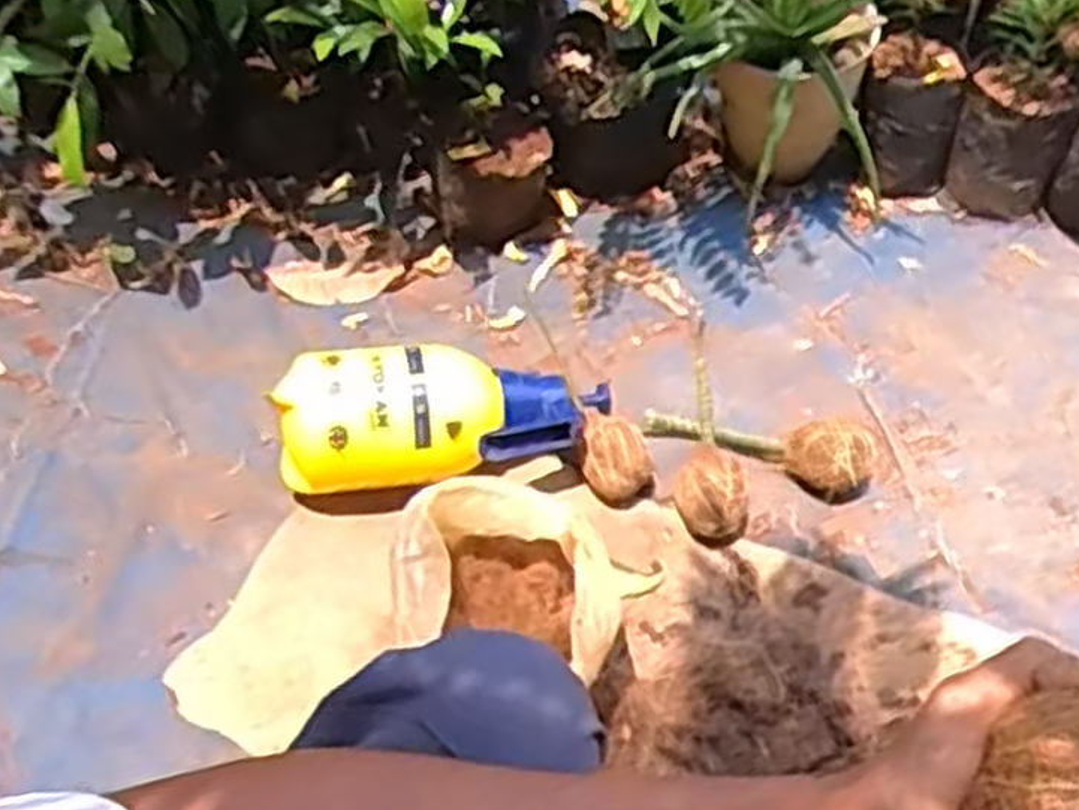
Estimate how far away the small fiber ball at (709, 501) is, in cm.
116.5
